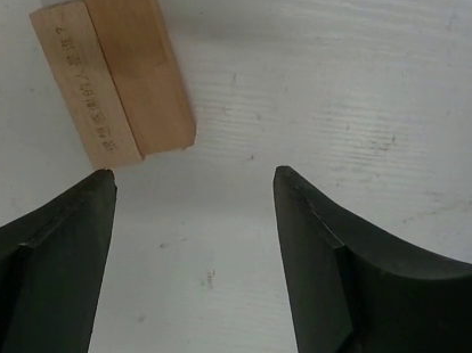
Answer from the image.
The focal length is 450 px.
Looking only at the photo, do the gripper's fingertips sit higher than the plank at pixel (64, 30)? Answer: no
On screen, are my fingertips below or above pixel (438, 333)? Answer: above
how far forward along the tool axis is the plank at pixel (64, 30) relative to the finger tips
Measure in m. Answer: 0.060
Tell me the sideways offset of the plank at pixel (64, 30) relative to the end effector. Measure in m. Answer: left 0.052
